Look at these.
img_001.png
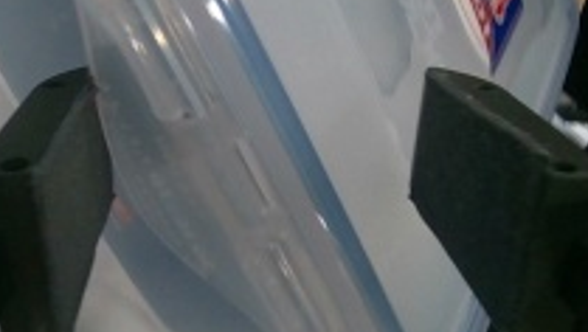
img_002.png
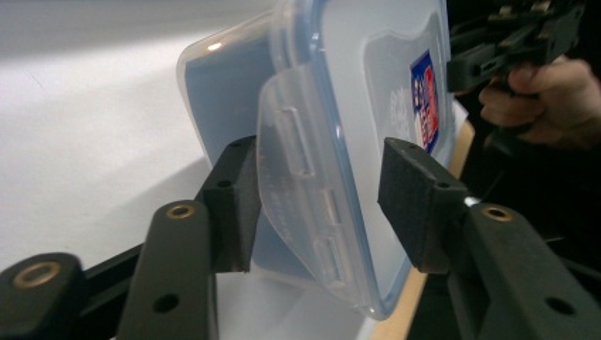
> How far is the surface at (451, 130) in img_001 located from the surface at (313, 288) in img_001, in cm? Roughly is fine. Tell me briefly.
~3 cm
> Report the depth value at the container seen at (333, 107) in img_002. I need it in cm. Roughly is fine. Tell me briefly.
Depth: 10 cm.
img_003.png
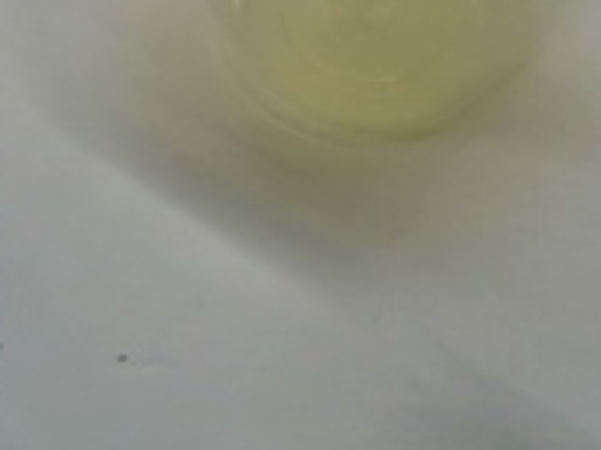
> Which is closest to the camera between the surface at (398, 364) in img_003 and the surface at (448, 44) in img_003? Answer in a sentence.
The surface at (398, 364) in img_003 is closer.
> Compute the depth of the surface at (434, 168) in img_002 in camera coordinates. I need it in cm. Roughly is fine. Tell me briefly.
9 cm.
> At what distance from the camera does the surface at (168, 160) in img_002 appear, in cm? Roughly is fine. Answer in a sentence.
It's about 16 cm away.
